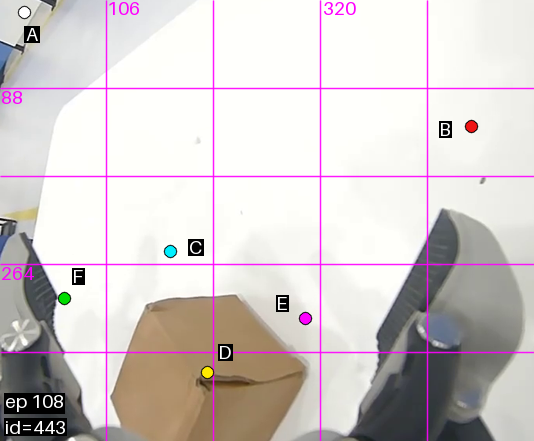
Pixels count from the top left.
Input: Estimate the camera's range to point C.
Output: 37.3cm
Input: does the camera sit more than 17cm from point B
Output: yes
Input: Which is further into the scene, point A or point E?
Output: point A
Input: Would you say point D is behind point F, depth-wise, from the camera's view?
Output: no
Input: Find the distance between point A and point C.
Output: 528.2cm
